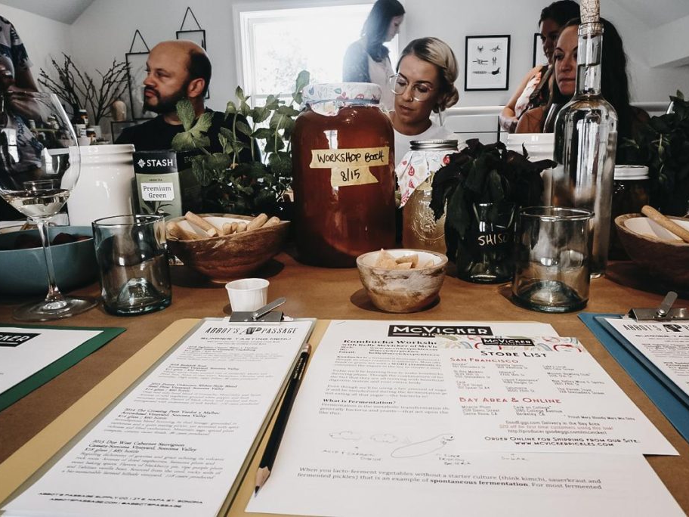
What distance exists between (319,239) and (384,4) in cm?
349

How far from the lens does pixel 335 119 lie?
2.86 ft

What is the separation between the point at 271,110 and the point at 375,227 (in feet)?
1.09

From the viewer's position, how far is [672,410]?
412 millimetres

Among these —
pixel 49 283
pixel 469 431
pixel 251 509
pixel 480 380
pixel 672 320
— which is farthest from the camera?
pixel 49 283

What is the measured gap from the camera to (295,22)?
14.6 ft

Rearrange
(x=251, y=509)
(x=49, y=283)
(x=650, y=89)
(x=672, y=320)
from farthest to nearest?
(x=650, y=89), (x=49, y=283), (x=672, y=320), (x=251, y=509)

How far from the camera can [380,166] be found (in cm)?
90

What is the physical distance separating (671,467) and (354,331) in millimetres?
342

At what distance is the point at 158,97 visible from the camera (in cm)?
297

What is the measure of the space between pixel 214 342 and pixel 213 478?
0.24m

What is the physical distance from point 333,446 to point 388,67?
11.1 feet

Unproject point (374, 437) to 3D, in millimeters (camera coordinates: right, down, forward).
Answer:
(24, 141, 388)

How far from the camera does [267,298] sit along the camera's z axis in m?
0.75

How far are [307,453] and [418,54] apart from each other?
303cm

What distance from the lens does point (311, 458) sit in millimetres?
366

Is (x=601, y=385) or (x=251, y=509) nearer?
(x=251, y=509)

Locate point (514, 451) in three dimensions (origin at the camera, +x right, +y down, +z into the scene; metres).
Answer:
(0.13, 0.14, 0.36)

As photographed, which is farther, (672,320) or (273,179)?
(273,179)

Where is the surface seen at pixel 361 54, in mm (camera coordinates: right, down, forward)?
(116, -1374, 3326)

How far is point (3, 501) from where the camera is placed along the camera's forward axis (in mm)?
334

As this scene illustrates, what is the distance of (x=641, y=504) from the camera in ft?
1.01

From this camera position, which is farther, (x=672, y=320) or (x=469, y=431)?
(x=672, y=320)
